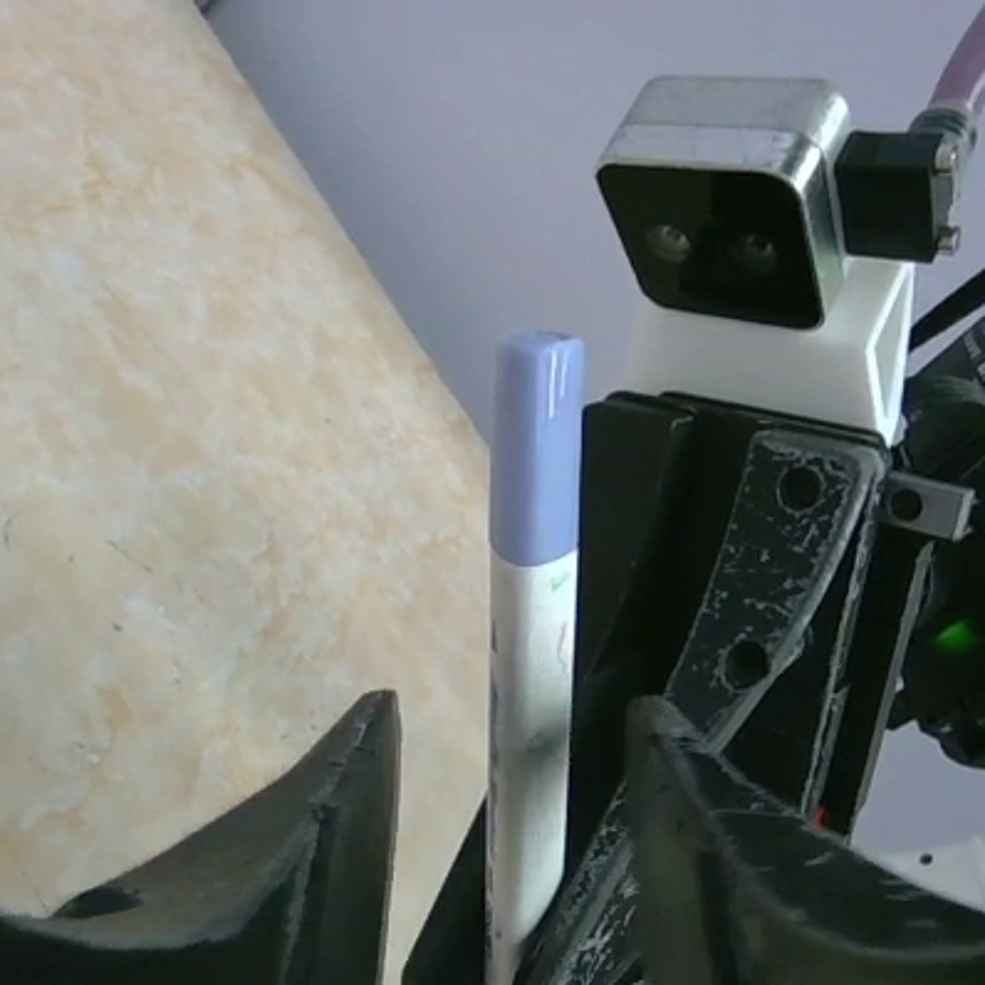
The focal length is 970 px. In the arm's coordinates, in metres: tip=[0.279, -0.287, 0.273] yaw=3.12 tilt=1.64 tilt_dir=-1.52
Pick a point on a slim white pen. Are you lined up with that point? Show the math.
Slim white pen: at (538, 409)
Going straight down, the gripper lands at: (516, 719)
Gap right in the picture ≈ -0.032 m (measured in the arm's xy plane; from this camera angle, the point appears right of the landing spot)
Gap up in the picture ≈ 0.011 m
Picture right, in the arm's axes = (cos(yaw), sin(yaw)) = (cos(3.12), sin(3.12)) = (-1.000, 0.022)
Picture up, in the arm's axes = (-sin(yaw), cos(yaw)) = (-0.022, -1.000)
Move = gap right · picture right + gap up · picture up = -0.032 · (-1.000, 0.022) + 0.011 · (-0.022, -1.000) = (0.032, -0.012) m
Target = tip + move = (0.279, -0.287) + (0.032, -0.012) = (0.311, -0.299) m
Distance to move = √(0.032² + (-0.012)²) = 0.034 m
Lined up (within 0.02 m)? 0.034 ≥ 0.02, so no
